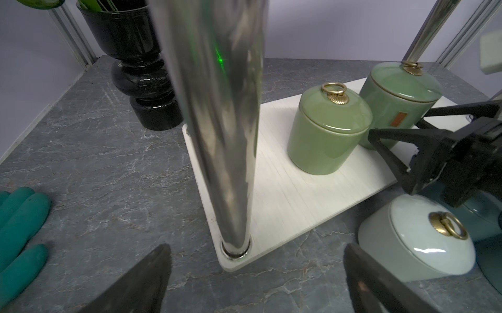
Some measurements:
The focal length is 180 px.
left or right from the gripper to the glossy olive green canister near (x=332, y=122) = right
the white canister near (x=414, y=236) left-right relation to gripper = right
TCP advance needed to reach the white canister near (x=414, y=236) = 52 millimeters
the black pot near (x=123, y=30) forward distance from tips along the gripper's axis = 204 millimeters
tool tip to the glossy olive green canister near (x=332, y=122) along axis = 100 millimeters
the black pot offset left or right of the jaws = left: 165 millimeters
